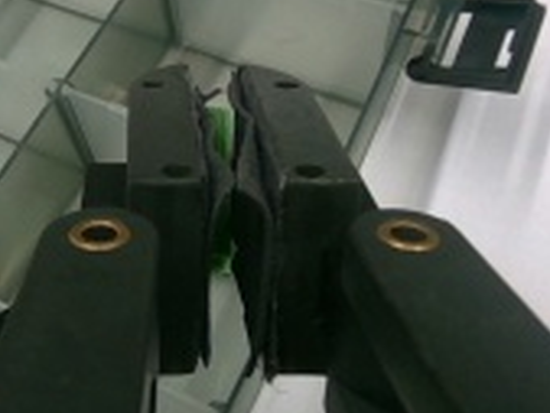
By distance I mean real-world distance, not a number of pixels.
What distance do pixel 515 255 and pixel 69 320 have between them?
5.53 inches

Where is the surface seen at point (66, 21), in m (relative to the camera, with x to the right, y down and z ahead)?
(-0.066, -0.059, 0.214)

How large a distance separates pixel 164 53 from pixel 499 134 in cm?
9.4

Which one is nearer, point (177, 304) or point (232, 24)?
point (177, 304)

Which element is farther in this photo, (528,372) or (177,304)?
(177,304)

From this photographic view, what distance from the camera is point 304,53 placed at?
0.624 feet

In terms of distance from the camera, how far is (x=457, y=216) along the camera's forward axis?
18.6 cm

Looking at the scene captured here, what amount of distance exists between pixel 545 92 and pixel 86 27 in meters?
0.13

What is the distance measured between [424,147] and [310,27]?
0.147ft

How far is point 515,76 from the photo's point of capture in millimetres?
167

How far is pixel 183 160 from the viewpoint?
8.7 cm

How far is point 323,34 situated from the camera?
0.18 metres

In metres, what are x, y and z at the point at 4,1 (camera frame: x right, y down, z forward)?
(-0.088, -0.067, 0.217)

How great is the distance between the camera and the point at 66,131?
0.17 metres

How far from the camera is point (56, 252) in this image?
7.1cm

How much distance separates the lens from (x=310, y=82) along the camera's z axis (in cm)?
20.1
